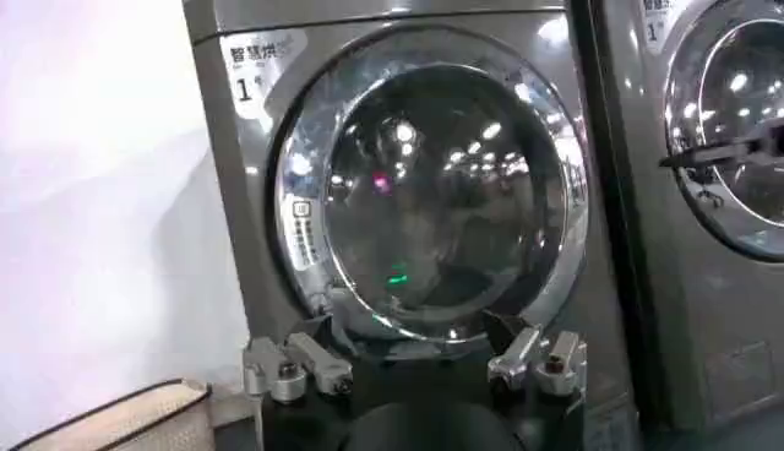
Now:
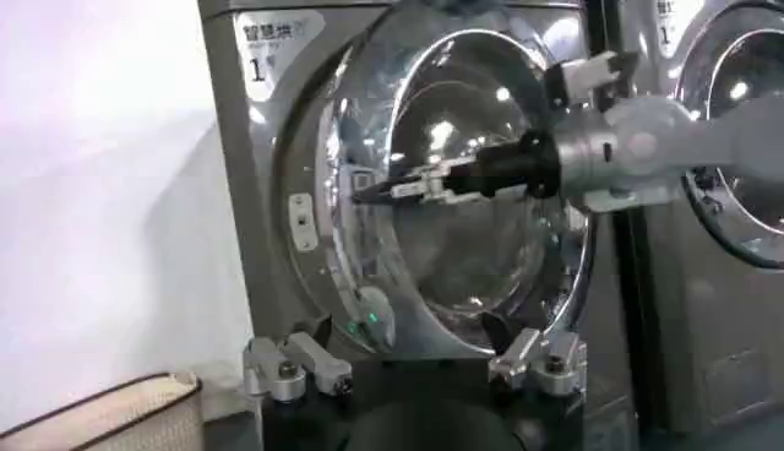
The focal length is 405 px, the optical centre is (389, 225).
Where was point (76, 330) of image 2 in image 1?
[93, 340]
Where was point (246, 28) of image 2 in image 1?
[233, 50]
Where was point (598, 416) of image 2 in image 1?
[598, 414]
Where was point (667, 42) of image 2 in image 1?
[654, 39]
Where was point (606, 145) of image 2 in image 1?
moved
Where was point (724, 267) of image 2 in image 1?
[724, 263]
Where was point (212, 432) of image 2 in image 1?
[222, 436]
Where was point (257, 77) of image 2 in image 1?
[245, 97]
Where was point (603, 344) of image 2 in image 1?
[602, 345]
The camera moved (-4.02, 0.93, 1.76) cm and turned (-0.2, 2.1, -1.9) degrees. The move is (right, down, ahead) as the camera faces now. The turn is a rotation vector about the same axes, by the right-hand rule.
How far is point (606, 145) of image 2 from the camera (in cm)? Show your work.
In image 1: it moved, so can't triangulate
Estimated depth: about 35.4 cm
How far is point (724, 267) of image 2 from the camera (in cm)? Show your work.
In image 1: (724, 263)
Lens distortion: small
Without the rotation = (724, 263) rotated by (0.2, -2.1, 1.9) degrees = (698, 271)
Disparity in x = 698 - 724 = -26 px
Pixels from centre = 698 - 389 = 309 px
Depth = (focal length * move right - pixels from centre * move ahead) / disparity = (405 * (-4.02) - 309 * 1.76) / (-26) = (-1628.1 - 543.84) / (-26) = -2171.94 / (-26) = 83.5 cm
